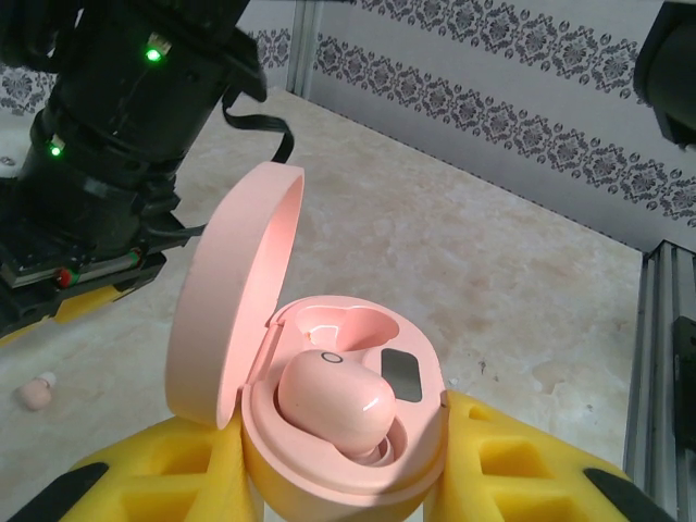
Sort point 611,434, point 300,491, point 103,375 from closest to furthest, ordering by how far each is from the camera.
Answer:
point 300,491 < point 103,375 < point 611,434

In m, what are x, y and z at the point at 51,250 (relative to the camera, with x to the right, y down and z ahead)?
(-0.125, -0.006, 0.183)

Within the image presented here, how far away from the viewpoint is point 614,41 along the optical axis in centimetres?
59.2

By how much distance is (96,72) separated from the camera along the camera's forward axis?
155 mm

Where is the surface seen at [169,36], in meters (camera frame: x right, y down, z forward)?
(-0.060, -0.080, 0.148)

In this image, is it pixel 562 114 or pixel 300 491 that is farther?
pixel 562 114

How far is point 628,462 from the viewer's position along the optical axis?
1.159 ft

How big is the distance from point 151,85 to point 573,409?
403mm

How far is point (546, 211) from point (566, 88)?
0.189 m

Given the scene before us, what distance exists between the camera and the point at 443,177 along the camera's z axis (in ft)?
2.244

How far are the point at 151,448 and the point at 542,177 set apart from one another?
30.58 inches

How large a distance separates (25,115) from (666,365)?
78.4cm

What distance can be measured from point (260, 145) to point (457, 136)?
0.360 m

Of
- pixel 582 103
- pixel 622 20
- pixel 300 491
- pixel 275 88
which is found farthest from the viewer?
pixel 275 88

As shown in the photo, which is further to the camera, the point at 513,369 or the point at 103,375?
the point at 513,369

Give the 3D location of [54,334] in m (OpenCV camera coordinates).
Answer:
(-0.224, 0.055, 0.332)

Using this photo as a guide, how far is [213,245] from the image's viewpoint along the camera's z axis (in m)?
0.068

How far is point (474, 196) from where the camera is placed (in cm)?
65.7

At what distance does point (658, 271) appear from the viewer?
23.82 inches

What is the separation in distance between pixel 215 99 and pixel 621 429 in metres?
0.414

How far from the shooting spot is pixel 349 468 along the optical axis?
0.221ft

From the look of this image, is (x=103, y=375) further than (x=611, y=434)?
No

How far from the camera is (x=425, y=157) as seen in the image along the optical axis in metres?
0.732
